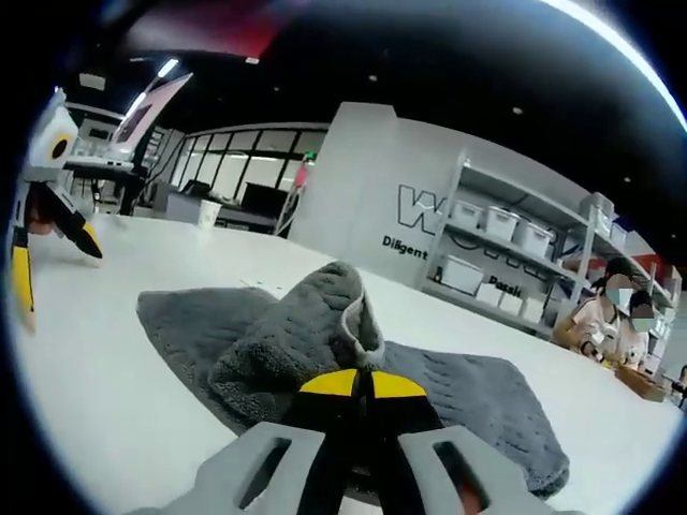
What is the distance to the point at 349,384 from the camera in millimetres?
90

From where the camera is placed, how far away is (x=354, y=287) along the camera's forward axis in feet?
0.64

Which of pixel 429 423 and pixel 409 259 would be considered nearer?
pixel 429 423

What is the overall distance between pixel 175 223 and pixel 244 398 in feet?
2.12

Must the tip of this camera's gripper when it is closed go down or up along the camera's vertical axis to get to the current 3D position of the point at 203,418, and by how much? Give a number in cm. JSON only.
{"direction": "down", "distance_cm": 3.1}

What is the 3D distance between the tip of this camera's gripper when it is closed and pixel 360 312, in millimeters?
46

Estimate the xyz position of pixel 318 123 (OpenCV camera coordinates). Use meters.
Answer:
(-0.667, -2.498, 3.351)

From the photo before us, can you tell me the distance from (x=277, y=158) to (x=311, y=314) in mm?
4305

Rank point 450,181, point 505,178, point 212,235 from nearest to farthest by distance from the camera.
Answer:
1. point 212,235
2. point 505,178
3. point 450,181

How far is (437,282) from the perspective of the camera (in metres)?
2.05

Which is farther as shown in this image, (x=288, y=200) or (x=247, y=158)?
(x=247, y=158)

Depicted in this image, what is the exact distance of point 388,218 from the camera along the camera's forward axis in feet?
8.43

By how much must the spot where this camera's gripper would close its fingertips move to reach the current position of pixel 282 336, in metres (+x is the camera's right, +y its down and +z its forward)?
(-0.058, -0.011, 0.008)

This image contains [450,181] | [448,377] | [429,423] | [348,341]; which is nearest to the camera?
[429,423]

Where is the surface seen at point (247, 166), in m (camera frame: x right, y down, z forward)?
(-2.225, -2.048, 3.924)

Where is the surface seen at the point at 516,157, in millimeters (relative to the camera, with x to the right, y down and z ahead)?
(1960, -1348, 2023)

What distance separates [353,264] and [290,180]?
2.02 m

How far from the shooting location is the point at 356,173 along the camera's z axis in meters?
2.58

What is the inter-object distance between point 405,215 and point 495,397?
2524mm

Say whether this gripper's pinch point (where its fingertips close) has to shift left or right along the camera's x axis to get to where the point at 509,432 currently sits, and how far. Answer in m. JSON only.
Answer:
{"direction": "right", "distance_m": 0.091}

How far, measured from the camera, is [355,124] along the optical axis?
254.9 cm

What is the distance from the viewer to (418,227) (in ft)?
8.13

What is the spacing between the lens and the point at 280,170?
3.64 metres

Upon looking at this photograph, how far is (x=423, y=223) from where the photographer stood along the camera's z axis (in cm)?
245.4

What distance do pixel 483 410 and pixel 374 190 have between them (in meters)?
2.67

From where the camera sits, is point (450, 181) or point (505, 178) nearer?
point (505, 178)

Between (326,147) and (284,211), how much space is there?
1012 mm
